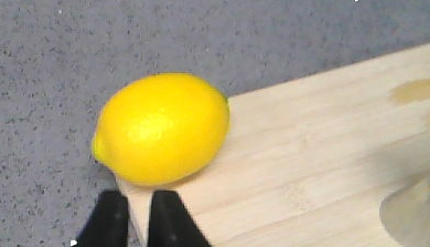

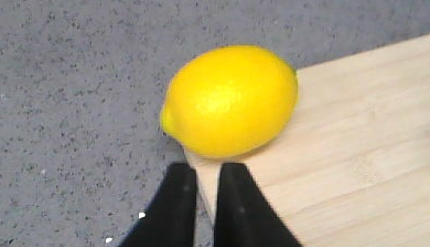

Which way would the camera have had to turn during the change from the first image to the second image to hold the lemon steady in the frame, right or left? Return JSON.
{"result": "right"}
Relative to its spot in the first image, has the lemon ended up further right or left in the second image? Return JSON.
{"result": "right"}
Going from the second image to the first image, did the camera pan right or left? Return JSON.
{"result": "right"}
